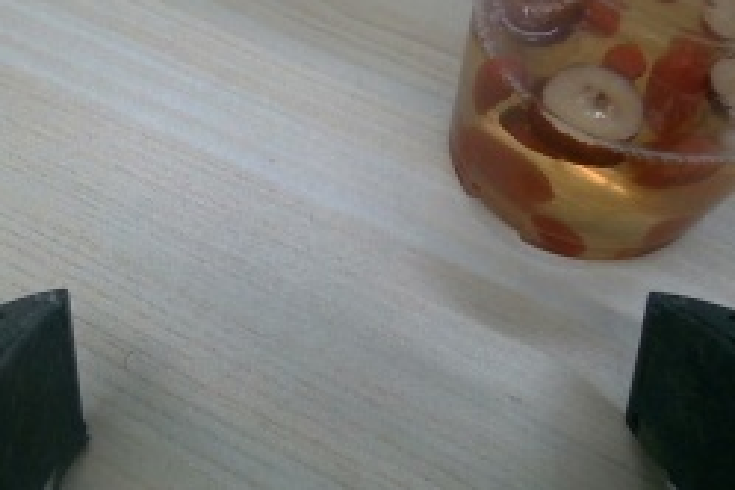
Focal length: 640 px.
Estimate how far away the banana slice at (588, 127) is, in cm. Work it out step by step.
Physical size ≈ 1.3 cm
Endpoints: (588, 66), (588, 163)
Size in pixels = 163 - 66 = 97 px
Distance from the camera = focal length × physical size / size in pixels = 640 × 1.3 / 97 = 8.6 cm
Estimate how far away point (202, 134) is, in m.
0.13
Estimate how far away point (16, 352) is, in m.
0.07
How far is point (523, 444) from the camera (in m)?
0.10
